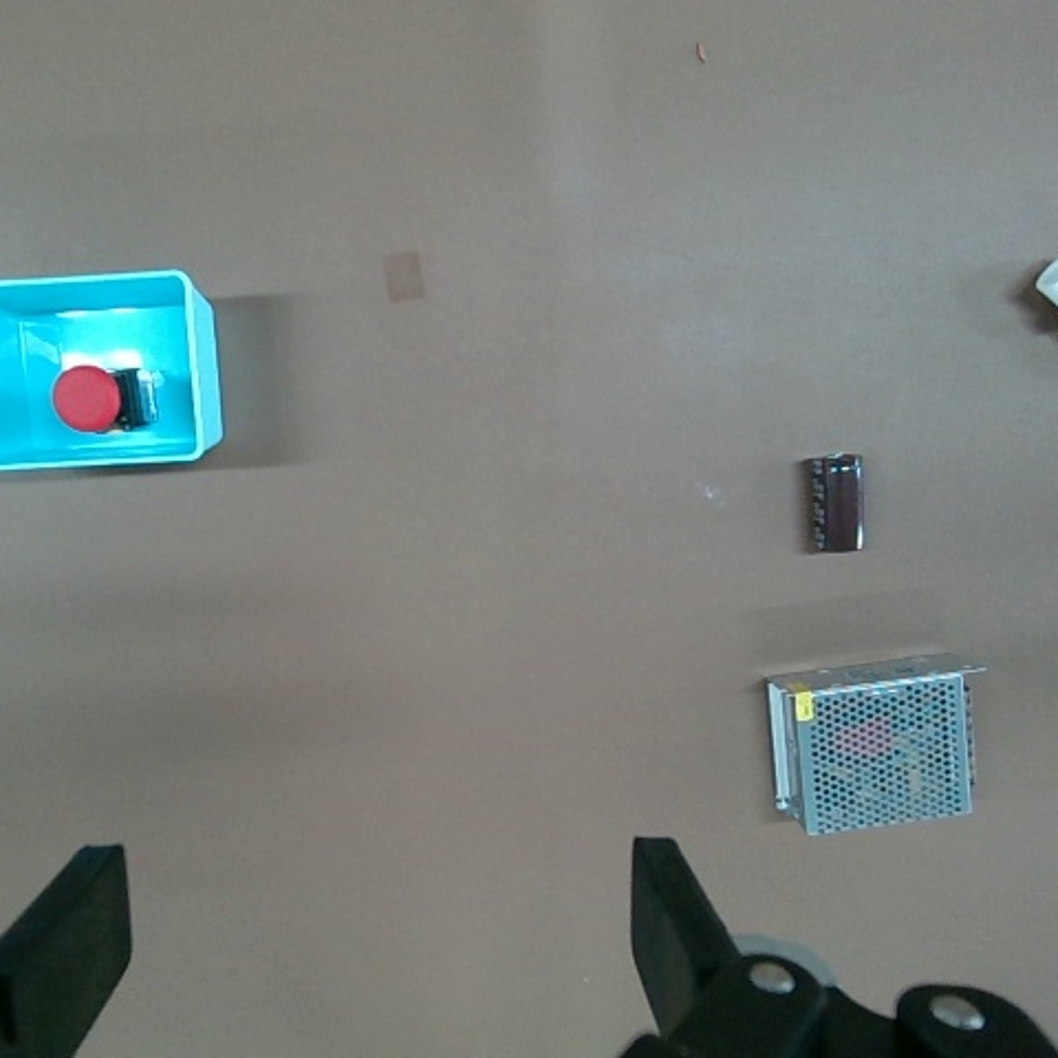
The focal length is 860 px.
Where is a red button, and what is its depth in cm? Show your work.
Pixel: (87, 391)
Endpoints: (54, 398), (120, 398)
Apparent size = 120 − 54 = 66 px
Physical size ≈ 3.8 cm
Distance from the camera = focal length × physical size / apparent size = 860 × 3.8 / 66 = 49.5 cm
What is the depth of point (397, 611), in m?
0.583
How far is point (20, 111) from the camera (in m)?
0.542
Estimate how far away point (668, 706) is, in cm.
59.0
